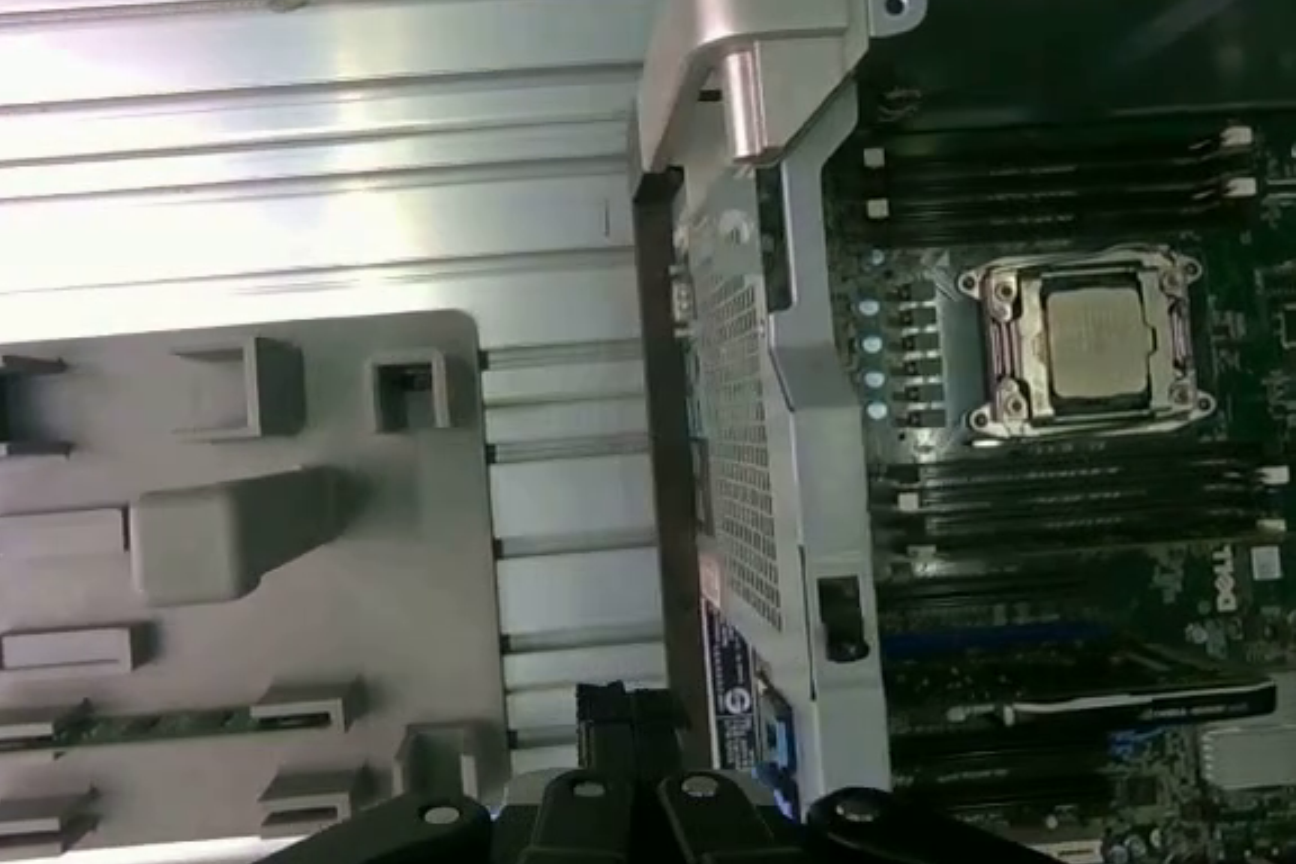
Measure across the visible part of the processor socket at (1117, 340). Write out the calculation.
Actual size: about 8.5 cm
Opposite edges: (986, 349), (1190, 336)
Apparent size = sqrt((1190 - 986)^2 + (349 - 336)^2) = 204 px
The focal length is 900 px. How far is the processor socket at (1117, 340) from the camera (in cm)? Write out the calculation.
Depth = focal length * actual size / apparent size = 900 * 8.5 / 204 = 37.5 cm
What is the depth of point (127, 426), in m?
0.362
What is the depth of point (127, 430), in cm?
36.2
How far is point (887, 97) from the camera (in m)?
0.322
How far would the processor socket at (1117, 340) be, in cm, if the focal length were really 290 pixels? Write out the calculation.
Depth = focal length * actual size / apparent size = 290 * 8.5 / 204 = 12.1 cm
